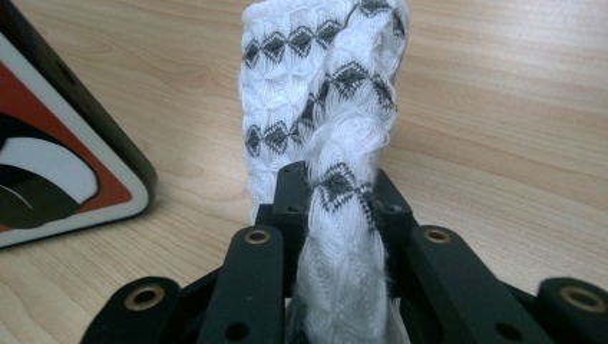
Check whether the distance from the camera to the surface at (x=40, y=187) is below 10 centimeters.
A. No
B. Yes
A. No
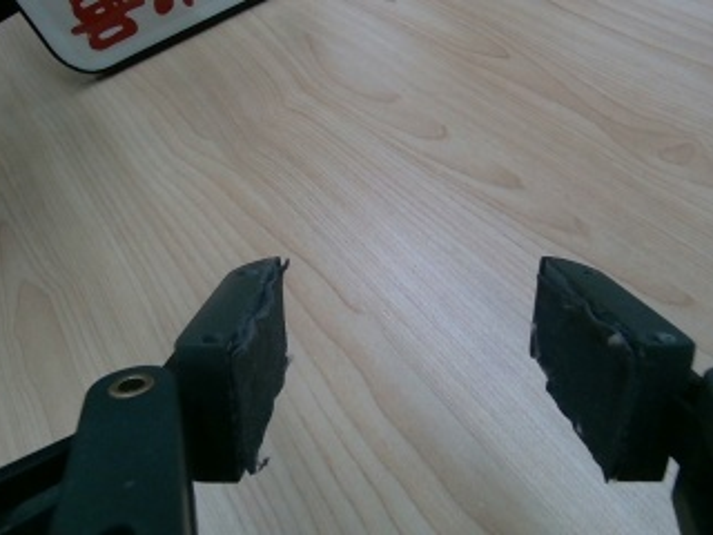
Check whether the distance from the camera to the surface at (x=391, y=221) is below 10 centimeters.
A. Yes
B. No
B. No
